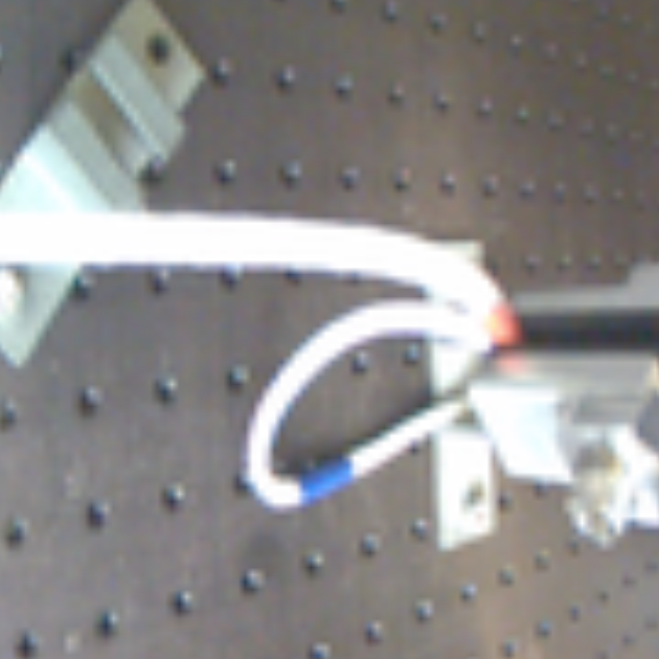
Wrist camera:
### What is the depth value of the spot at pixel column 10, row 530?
206 millimetres

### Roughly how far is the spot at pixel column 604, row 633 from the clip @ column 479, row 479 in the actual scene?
125 millimetres

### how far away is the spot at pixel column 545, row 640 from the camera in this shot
347 millimetres

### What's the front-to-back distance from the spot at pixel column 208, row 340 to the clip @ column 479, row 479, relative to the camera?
68 millimetres

